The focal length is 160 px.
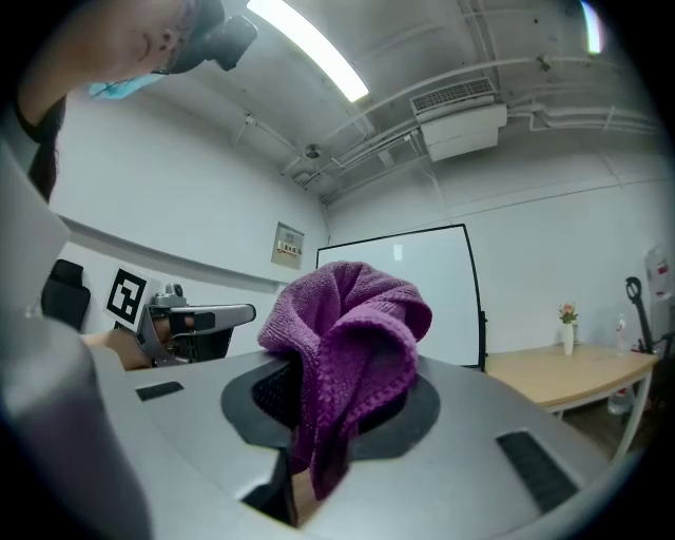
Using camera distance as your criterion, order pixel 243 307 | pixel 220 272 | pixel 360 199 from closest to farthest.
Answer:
pixel 243 307, pixel 220 272, pixel 360 199

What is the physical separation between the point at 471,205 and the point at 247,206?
8.501 feet

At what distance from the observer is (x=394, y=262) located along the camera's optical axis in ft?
3.614

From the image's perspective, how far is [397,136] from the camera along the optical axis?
1576 mm

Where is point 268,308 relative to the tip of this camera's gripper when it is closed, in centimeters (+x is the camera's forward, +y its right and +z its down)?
(171.1, -78.8, 49.3)

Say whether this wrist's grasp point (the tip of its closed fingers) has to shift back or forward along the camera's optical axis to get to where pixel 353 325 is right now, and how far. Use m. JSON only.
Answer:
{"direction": "back", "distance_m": 0.041}

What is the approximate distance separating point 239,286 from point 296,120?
212.4 centimetres

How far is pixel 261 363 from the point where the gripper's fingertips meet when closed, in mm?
51

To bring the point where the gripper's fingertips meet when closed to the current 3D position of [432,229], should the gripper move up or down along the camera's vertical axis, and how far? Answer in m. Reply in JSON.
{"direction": "up", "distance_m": 0.297}

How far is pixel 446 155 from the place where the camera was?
1457 millimetres

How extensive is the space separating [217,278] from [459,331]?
2049mm

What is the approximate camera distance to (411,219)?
1.863m

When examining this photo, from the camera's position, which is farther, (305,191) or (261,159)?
(305,191)

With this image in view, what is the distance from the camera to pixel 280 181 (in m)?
2.125

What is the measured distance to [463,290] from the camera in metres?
0.814

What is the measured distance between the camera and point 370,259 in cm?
120.4

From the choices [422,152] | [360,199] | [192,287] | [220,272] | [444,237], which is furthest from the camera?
[360,199]

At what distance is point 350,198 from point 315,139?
1071 mm

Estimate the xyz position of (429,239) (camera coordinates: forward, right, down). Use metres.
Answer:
(1.008, 0.670, -0.166)

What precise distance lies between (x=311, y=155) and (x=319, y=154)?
0.090 meters

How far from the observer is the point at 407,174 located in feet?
6.551

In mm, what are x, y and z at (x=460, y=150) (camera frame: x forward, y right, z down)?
(1327, 1478, -1326)

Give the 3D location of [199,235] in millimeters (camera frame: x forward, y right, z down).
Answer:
(1254, -1286, -268)

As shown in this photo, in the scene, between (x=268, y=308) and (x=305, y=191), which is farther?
(x=305, y=191)

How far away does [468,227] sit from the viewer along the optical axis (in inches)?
54.94

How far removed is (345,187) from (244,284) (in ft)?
7.161

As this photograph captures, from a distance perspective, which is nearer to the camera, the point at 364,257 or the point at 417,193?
the point at 364,257
